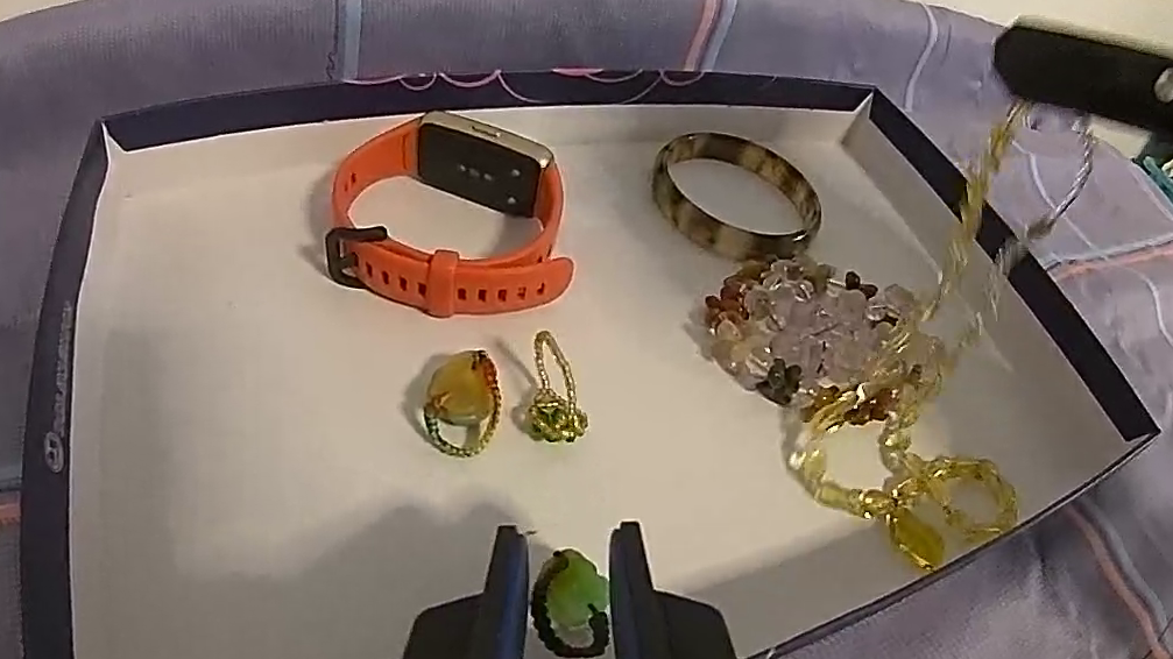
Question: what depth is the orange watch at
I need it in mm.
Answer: 205 millimetres

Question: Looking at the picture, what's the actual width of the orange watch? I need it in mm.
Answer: 64 millimetres

